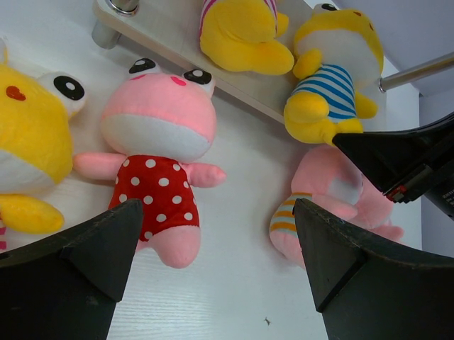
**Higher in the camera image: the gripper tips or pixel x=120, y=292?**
The gripper tips are higher in the camera image.

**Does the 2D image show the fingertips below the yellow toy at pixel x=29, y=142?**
Yes.

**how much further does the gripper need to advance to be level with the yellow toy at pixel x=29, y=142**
Moving straight along its axis, the tool tip reaches the level of the yellow toy at pixel x=29, y=142 after 47 mm.

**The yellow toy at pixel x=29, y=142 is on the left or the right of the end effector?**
For alignment with the yellow toy at pixel x=29, y=142, the direction of travel is left.

